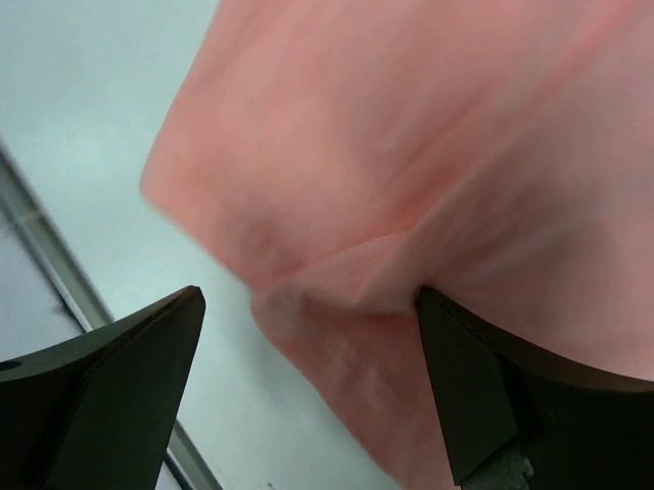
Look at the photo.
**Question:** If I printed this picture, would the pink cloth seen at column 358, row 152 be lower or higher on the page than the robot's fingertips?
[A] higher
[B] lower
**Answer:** [A] higher

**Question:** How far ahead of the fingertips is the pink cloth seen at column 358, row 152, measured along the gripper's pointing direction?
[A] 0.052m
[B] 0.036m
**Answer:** [B] 0.036m

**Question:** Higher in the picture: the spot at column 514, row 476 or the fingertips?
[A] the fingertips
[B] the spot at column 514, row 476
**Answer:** [A] the fingertips

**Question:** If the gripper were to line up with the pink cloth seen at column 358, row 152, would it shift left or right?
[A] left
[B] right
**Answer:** [B] right

